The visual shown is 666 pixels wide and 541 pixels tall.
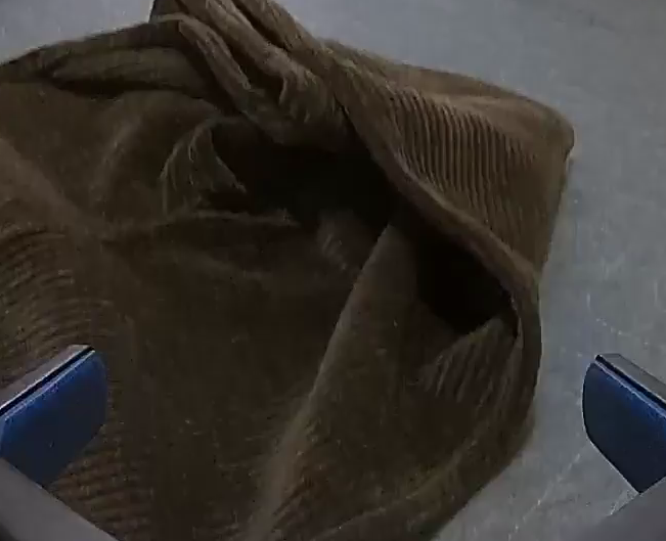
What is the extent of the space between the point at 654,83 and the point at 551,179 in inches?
13.00

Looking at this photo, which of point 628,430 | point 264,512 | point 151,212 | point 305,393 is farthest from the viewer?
point 151,212

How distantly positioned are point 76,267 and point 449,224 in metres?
0.184

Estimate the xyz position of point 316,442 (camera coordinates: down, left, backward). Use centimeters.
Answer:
(7.1, 0.7, -31.1)

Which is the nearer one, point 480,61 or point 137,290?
point 137,290

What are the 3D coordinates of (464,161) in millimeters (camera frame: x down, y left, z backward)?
(-60, -73, -418)

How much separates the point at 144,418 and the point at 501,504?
16.2 cm

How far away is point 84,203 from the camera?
44.5cm

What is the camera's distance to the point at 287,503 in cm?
29.4

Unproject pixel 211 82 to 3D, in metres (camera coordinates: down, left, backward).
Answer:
(-0.122, 0.080, -0.488)

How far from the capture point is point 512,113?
483 millimetres

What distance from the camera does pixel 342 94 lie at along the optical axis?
400 mm

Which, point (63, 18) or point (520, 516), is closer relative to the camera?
point (520, 516)

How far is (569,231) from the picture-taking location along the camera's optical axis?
504 millimetres

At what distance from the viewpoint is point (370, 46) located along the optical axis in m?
0.696

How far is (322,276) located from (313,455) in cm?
13.7

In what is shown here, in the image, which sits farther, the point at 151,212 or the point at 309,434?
the point at 151,212

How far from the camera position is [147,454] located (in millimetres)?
307

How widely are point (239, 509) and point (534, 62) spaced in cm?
56.2

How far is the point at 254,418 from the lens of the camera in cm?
34.7

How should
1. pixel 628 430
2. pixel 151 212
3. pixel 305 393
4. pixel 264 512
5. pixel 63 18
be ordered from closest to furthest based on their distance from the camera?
pixel 628 430, pixel 264 512, pixel 305 393, pixel 151 212, pixel 63 18

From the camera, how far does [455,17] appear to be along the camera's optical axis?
0.780m

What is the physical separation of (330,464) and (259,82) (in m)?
0.230
